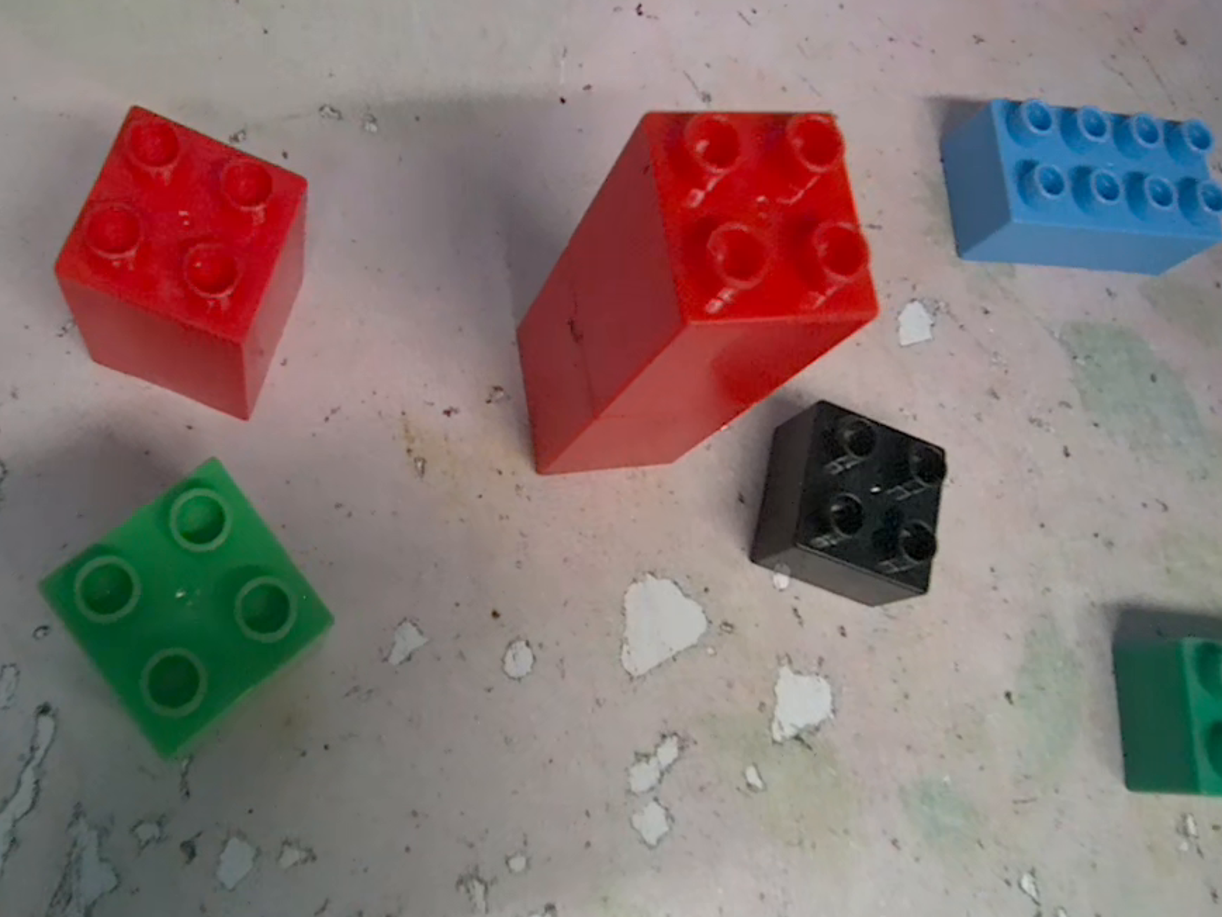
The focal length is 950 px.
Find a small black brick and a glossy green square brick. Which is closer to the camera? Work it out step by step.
Small black brick: pixel (848, 502), depth ≈ 19.3 cm
Glossy green square brick: pixel (187, 606), depth ≈ 14.4 cm
Depths: 14.4 < 19.3
Answer: glossy green square brick
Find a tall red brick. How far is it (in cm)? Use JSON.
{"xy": [692, 293], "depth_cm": 13.2}
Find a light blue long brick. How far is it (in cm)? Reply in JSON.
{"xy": [1086, 184], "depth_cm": 22.6}
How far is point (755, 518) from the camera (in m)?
0.21
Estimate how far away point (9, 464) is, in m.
0.18
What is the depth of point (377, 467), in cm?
19.5
